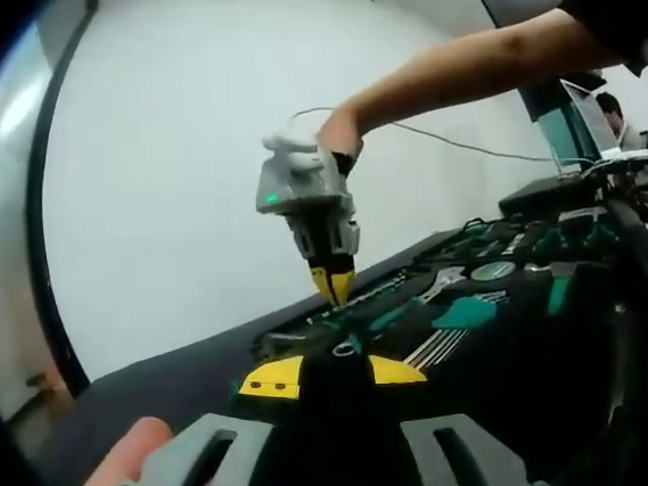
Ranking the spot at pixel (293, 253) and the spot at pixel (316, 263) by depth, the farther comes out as the spot at pixel (293, 253).
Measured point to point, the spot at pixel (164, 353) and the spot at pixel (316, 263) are 43 cm apart.
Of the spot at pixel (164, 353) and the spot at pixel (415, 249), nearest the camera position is the spot at pixel (164, 353).
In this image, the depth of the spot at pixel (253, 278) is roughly 53 cm.
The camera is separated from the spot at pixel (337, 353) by 19 cm.
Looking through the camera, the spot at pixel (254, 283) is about 53 cm away.
